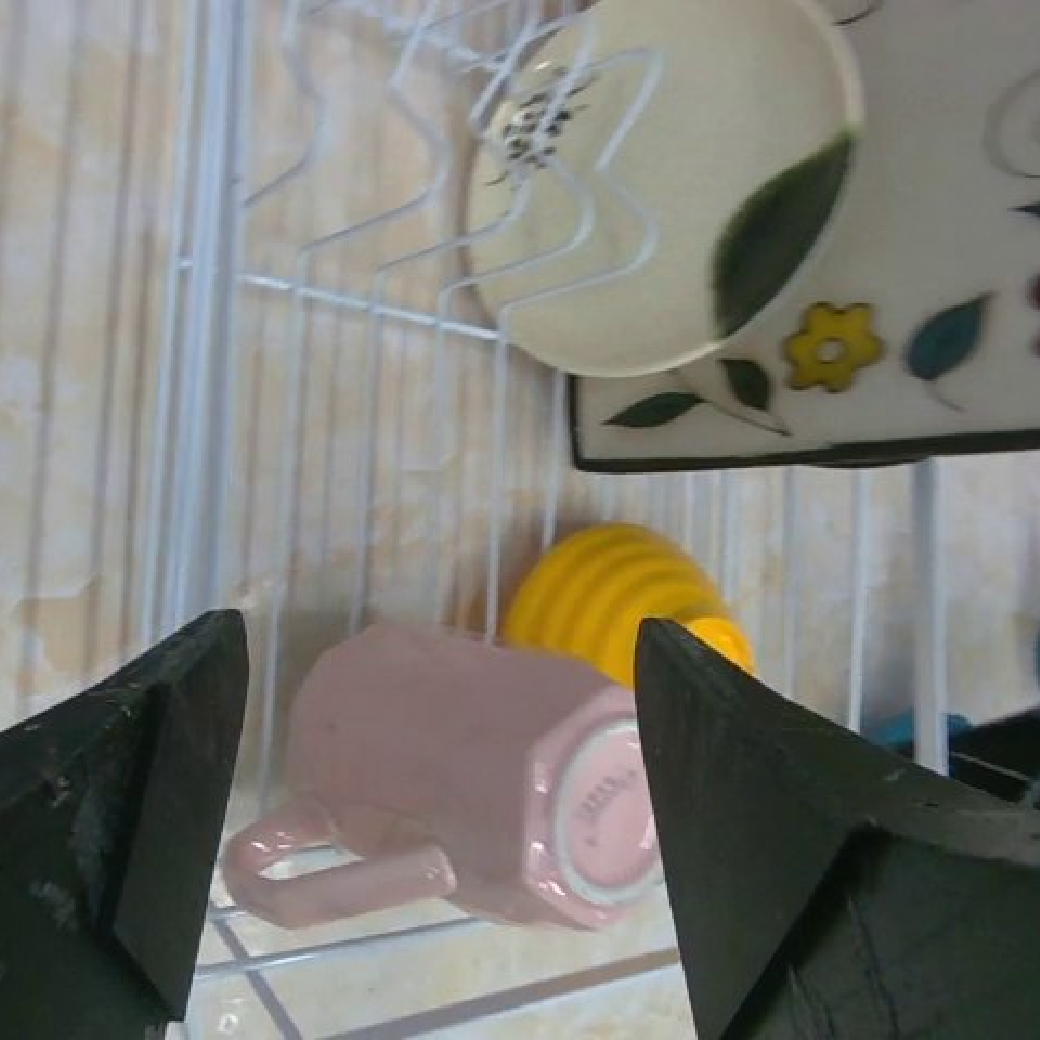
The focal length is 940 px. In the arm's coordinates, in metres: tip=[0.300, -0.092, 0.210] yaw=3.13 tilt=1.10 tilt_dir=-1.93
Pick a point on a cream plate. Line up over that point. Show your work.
Cream plate: pixel (644, 237)
Going straight down, the gripper lands at: (107, 639)
Error right in the picture ≈ 0.160 m
Error up in the picture ≈ 0.146 m
Picture right, in the arm's axes = (cos(yaw), sin(yaw)) = (cos(3.13), sin(3.13)) = (-1.000, 0.012)
Picture up, in the arm's axes = (-sin(yaw), cos(yaw)) = (-0.012, -1.000)
Move = error right × picture right + error up × picture up = 0.160 × (-1.000, 0.012) + 0.146 × (-0.012, -1.000) = (-0.162, -0.144) m
Goal = tip + move = (0.300, -0.092) + (-0.162, -0.144) = (0.138, -0.236) m
Distance to move = √((-0.162)² + (-0.144)²) = 0.217 m
Already lined up (within 0.02 m)? 0.217 ≥ 0.02, so no
